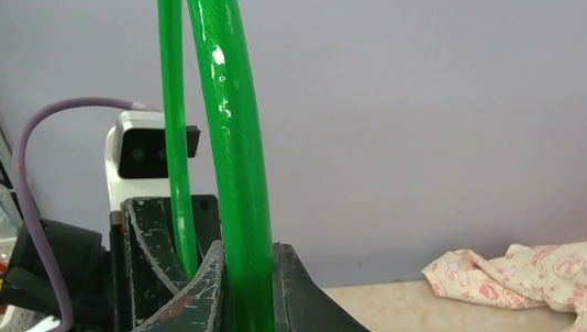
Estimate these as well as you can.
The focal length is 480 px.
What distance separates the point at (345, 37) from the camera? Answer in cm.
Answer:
60.3cm.
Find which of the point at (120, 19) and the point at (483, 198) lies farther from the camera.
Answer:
The point at (483, 198).
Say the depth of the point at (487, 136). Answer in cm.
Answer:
68.8cm.
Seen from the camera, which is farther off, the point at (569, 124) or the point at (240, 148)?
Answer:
The point at (569, 124).
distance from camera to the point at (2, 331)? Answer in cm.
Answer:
62.8cm.
